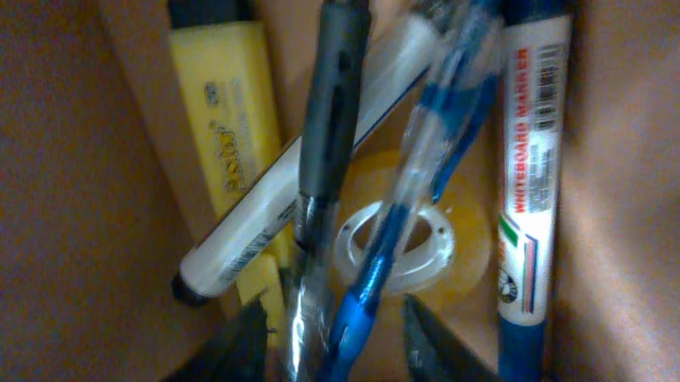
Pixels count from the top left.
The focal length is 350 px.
Input: State the lateral offset of the black cap seen at (199, 16) with respect to the gripper tips. In mm, please.
Output: 36 millimetres to the left to line up with the black cap seen at (199, 16).
Input: Vertically, in the tool's frame, how far is it from the tool tip's line to the black cap seen at (199, 16) in mm?
Output: Shift 75 millimetres up to line up.
Input: Give the along-axis distance from the fingertip plane to the black cap seen at (199, 16). In mm, please.
Output: 28 millimetres from the fingertips.
